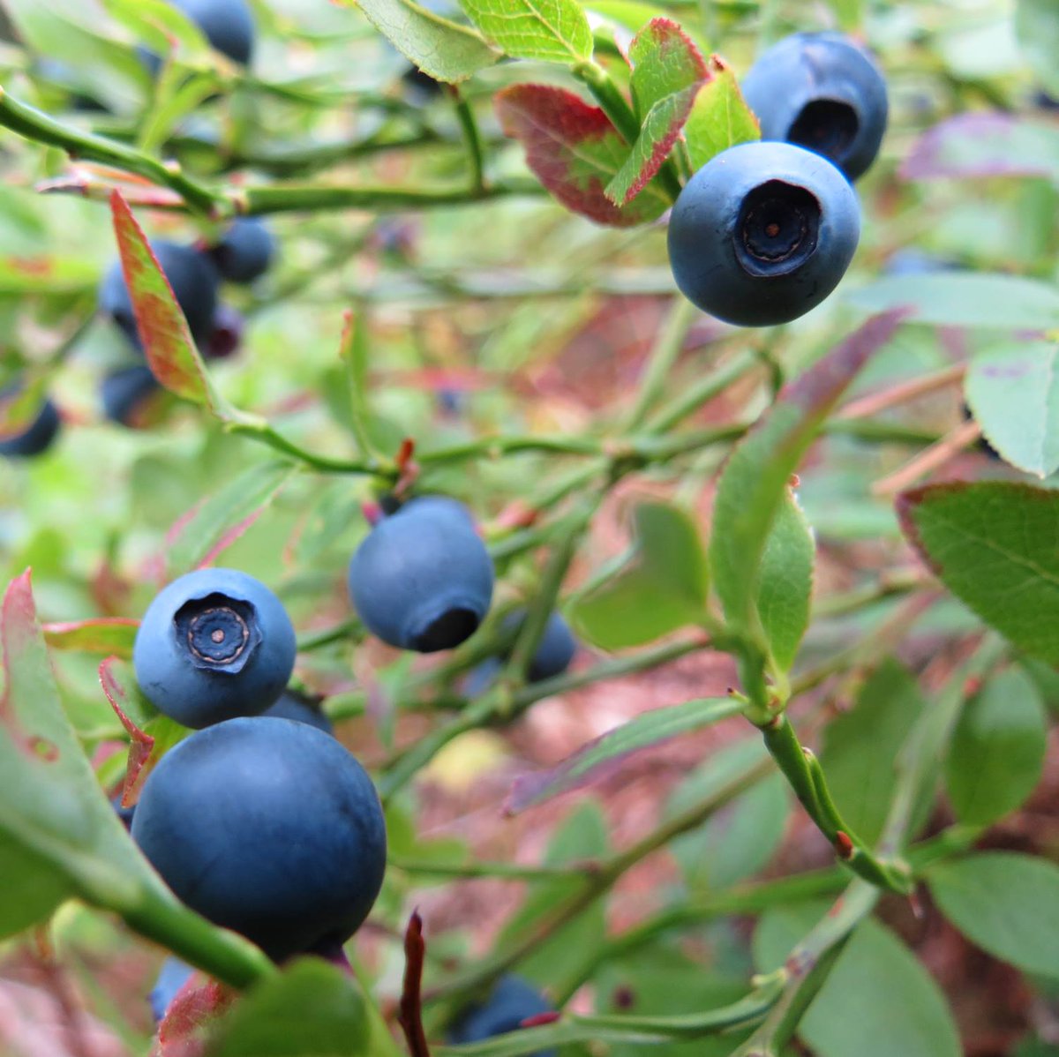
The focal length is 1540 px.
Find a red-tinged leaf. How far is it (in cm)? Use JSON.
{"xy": [777, 468], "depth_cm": 4.7}
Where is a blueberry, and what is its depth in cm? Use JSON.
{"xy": [266, 833], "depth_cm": 5.5}
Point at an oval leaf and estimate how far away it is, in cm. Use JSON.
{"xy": [574, 153], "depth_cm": 6.5}
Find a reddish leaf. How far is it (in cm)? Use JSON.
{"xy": [159, 311], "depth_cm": 6.6}
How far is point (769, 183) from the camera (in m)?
0.059
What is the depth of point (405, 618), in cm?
7.1
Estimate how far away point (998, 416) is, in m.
0.071
